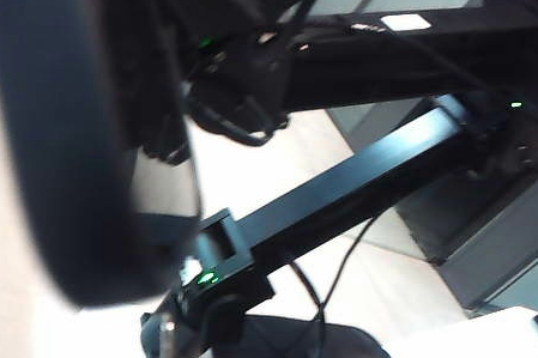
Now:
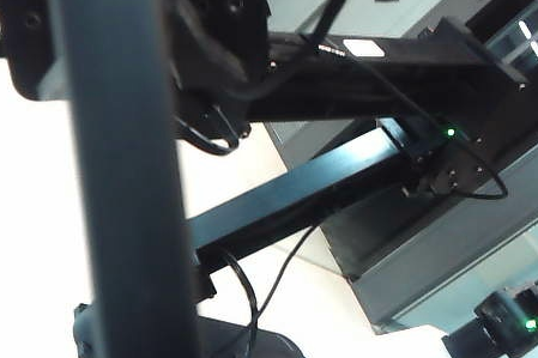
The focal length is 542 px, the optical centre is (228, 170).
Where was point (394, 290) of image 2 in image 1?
[485, 271]
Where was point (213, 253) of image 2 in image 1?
[269, 253]
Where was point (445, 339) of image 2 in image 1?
out of view
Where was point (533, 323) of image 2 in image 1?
out of view
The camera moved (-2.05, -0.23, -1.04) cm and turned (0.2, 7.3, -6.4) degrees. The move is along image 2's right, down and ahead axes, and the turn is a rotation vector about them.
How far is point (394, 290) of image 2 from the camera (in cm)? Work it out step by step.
In image 1: (485, 271)
Lens distortion: small
Without the rotation = (485, 271) rotated by (-0.2, -7.3, 6.4) degrees = (393, 291)
Parallax in x = 393 - 394 = -1 px, too small to triangulate
Estimated depth ~ 318.1 cm
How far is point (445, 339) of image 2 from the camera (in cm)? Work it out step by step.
In image 1: out of view, so can't triangulate
Estimated depth ~ 79.6 cm
